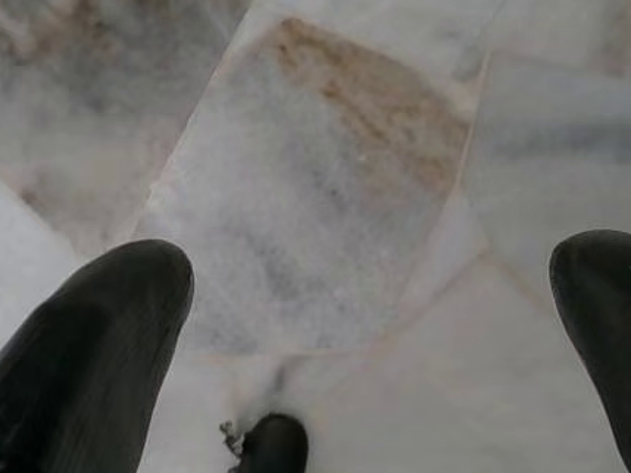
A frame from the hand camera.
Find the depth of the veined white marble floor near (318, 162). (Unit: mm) I'd estimate 696 mm.
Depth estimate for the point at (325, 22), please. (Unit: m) 0.725 m.
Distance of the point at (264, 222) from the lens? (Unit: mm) I'd say 686 mm.
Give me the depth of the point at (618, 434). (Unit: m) 0.085 m.
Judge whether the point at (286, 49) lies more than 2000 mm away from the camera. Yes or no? No
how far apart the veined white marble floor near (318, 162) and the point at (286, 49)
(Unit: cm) That's roughly 14.4 cm.
